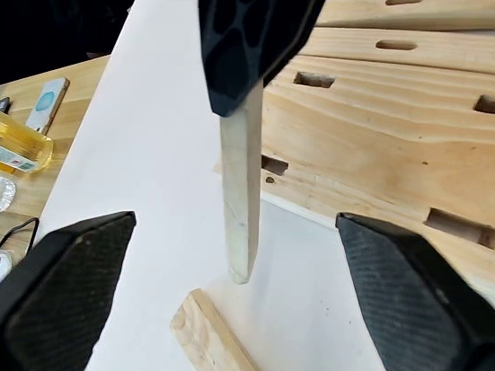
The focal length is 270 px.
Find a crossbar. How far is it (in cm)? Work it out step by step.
Location: (240, 191)
Endpoints: (222, 182), (260, 183)
Size in pixels = sqrt((260 - 222)**2 + (183 - 182)**2) = 38 px
Actual size ~ 1.6 cm
Distance = focal length * actual size / size in pixels = 270 * 1.6 / 38 = 11.4 cm
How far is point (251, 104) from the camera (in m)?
0.090
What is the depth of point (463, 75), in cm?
18.9
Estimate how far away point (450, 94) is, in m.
0.189
